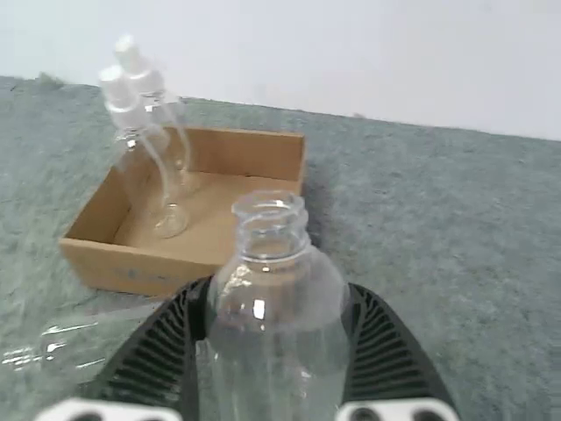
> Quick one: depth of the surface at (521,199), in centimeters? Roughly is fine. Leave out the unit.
42
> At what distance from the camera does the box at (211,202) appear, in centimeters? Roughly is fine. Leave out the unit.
42
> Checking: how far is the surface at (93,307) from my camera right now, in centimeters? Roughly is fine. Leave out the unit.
32
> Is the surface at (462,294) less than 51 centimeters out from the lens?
yes
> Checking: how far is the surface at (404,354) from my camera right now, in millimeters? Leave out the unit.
92
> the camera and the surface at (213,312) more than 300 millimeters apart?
no
